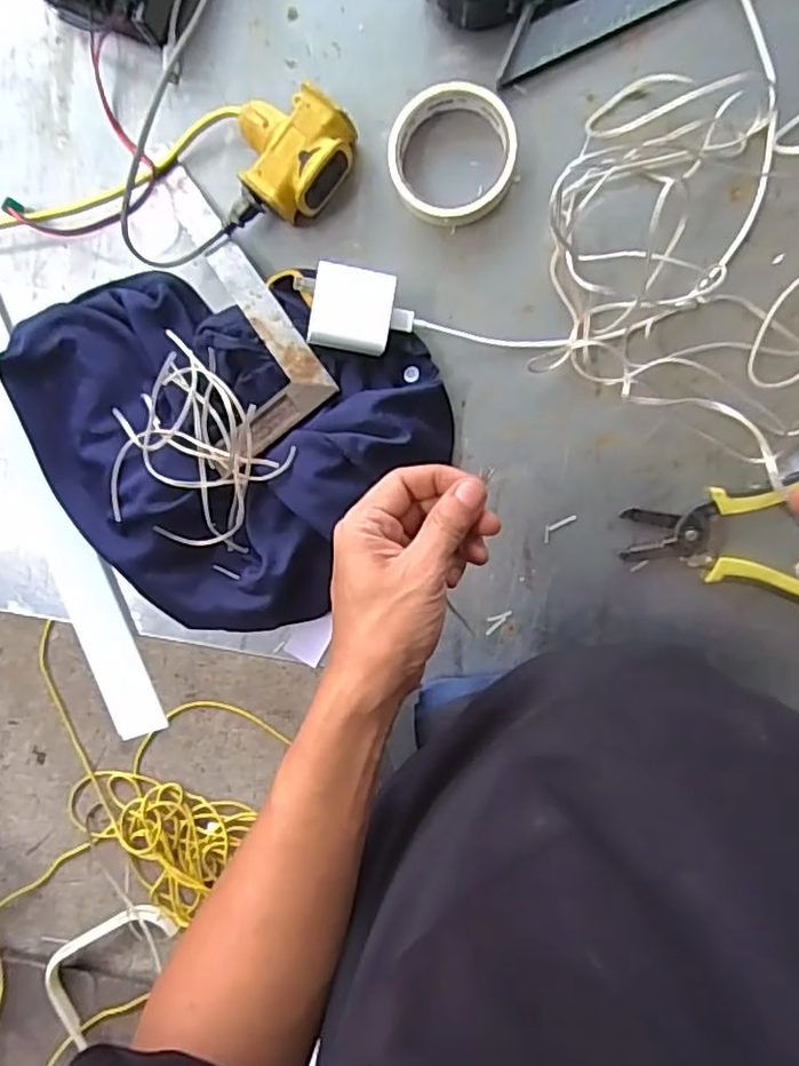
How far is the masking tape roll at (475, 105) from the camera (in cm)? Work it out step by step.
Opposite edges: (452, 80), (452, 227)
True span ~ 10.7 cm
Span in pixels = 227 - 80 = 147 px
Focal length ~ 700 px
Depth = focal length * true span / span in pixels = 700 * 10.7 / 147 = 51.0 cm
